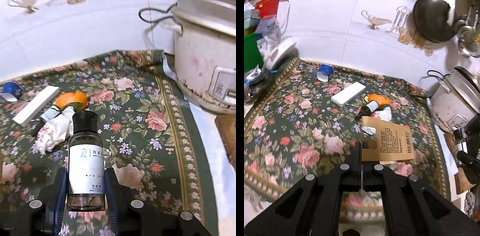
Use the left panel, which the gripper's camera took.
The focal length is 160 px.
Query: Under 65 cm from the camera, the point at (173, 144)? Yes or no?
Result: Yes.
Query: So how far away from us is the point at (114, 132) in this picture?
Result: 0.337 m.
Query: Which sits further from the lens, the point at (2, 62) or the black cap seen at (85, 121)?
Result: The point at (2, 62).
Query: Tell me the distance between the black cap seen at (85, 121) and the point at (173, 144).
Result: 0.227 m.
